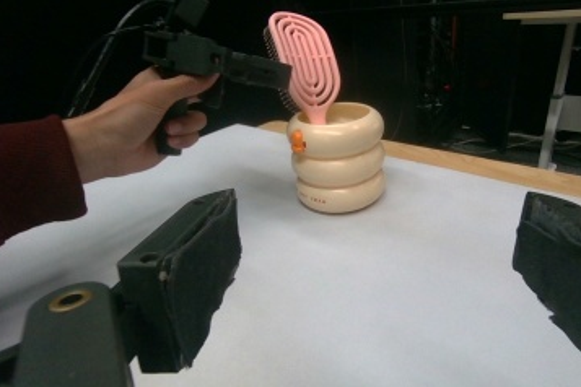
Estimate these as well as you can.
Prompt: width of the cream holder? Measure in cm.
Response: 9.6

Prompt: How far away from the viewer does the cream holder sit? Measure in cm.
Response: 34.6

